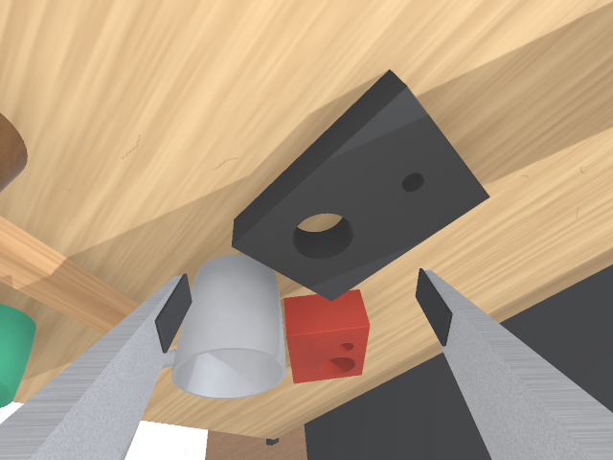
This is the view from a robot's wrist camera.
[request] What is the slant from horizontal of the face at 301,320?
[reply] 90 degrees
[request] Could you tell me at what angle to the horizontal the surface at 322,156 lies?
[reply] 89 degrees
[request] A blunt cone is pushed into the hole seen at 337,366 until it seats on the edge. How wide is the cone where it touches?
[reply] 0.034 m
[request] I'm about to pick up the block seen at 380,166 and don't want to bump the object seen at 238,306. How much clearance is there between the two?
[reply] 0.017 m
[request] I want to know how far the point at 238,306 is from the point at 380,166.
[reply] 0.120 m
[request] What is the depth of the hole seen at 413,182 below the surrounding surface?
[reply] 0.011 m
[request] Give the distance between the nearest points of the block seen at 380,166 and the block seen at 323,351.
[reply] 0.024 m
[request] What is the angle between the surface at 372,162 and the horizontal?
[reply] 0 degrees
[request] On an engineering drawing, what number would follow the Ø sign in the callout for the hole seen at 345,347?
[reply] 0.015 m
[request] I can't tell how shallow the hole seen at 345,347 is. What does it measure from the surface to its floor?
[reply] 0.006 m
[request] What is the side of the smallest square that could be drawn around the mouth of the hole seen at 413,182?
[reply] 0.013 m
